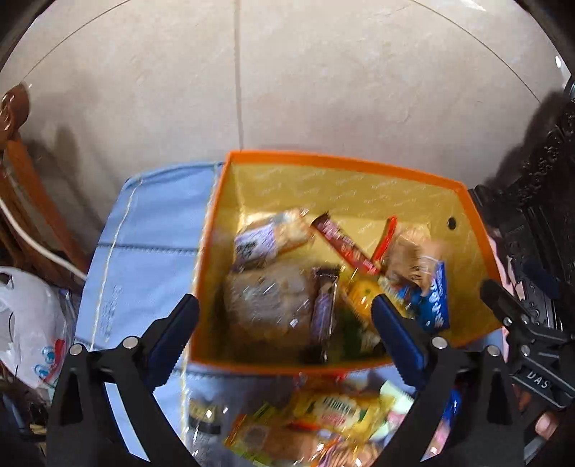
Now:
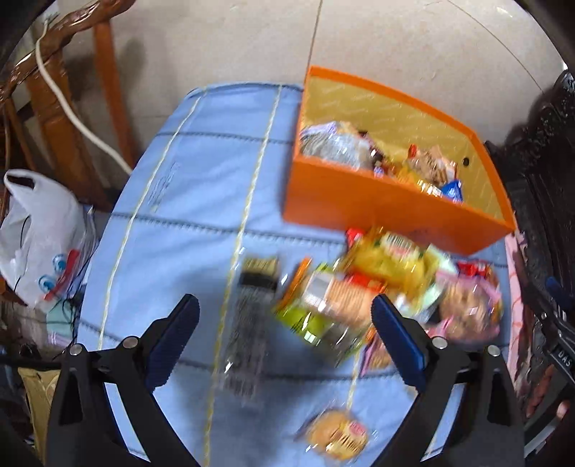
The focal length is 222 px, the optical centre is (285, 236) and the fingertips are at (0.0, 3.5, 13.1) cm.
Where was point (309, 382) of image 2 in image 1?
out of view
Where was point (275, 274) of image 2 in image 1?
[216, 422]
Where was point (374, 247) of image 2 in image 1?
[307, 411]
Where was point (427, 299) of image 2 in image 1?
[377, 437]
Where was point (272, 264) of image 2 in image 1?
[212, 414]
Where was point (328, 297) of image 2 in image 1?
[265, 445]
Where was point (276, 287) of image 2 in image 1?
[220, 431]
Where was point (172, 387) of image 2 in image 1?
out of view
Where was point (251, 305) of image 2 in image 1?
[199, 445]
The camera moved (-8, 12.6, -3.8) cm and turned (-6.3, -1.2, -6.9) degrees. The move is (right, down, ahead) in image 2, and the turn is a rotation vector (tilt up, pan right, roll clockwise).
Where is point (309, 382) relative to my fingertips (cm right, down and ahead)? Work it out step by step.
In image 1: out of view, so can't triangulate
Depth: about 20.3 cm
Right of the camera: about 2.6 cm
Down from the camera: about 15.8 cm
From the fingertips = (right, down, depth) - fingertips = (2.6, 15.8, 20.3) - (0.0, 3.5, 13.1) = (2.6, 12.3, 7.2) cm
Between the fingers? no
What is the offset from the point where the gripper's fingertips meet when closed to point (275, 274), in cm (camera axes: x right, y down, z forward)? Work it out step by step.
In image 1: (216, 422)
Lens distortion: too large to triangulate
Depth: about 22.3 cm
Right of the camera = (x - centre x) * depth / focal length = (275 - 285) * 22.3 / 222 = -1.0 cm
Down from the camera = (y - centre y) * depth / focal length = (274 - 236) * 22.3 / 222 = 3.8 cm
From the fingertips = (right, down, depth) - fingertips = (-1.0, 3.8, 22.3) - (0.0, 3.5, 13.1) = (-1.0, 0.3, 9.2) cm
Between the fingers? no
